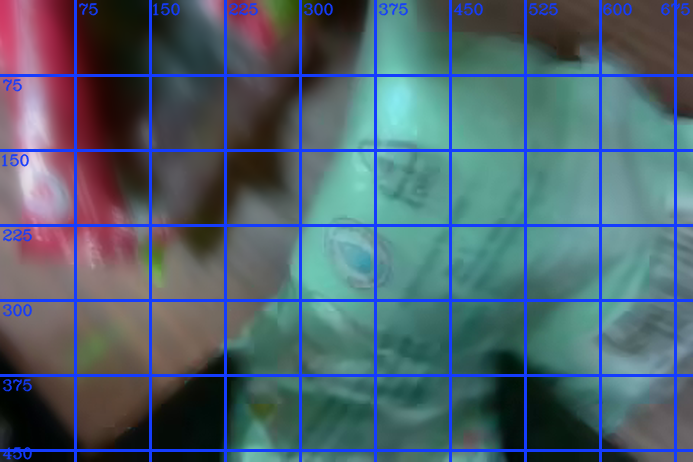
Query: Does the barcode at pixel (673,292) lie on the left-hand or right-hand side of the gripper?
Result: right
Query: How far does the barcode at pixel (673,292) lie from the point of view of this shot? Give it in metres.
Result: 0.077
